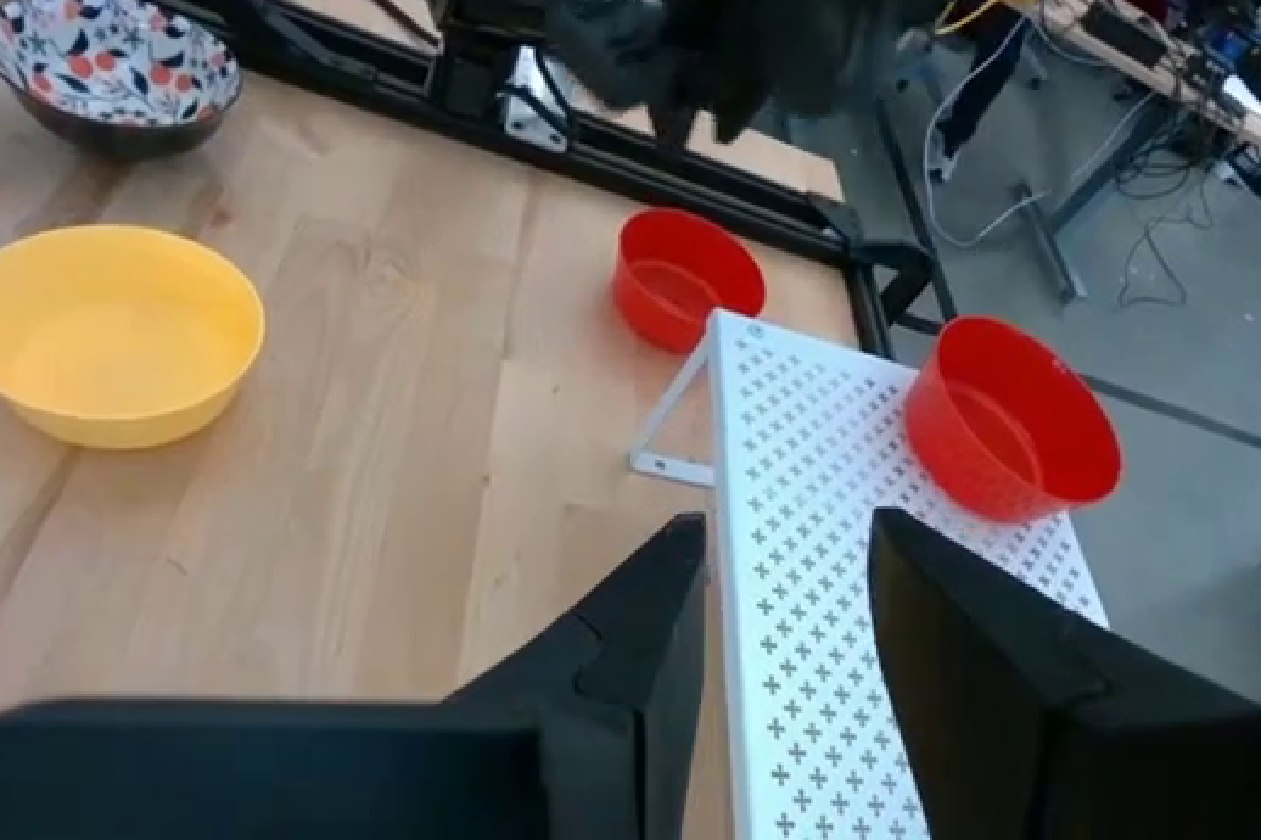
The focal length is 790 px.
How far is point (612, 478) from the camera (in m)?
0.493
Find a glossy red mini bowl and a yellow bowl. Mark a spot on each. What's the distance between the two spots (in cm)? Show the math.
Glossy red mini bowl: pixel (1011, 437), depth ≈ 45.7 cm
Yellow bowl: pixel (103, 315), depth ≈ 40.2 cm
Gap across the image ≈ 49.2 cm
Depth gap = 45.7 − 40.2 = 5.5 cm
Distance = √(gap across the image² + depth gap²) = √(49.2² + 5.5²) = 49.5 cm
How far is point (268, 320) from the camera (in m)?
0.453
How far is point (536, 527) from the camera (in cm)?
45.0
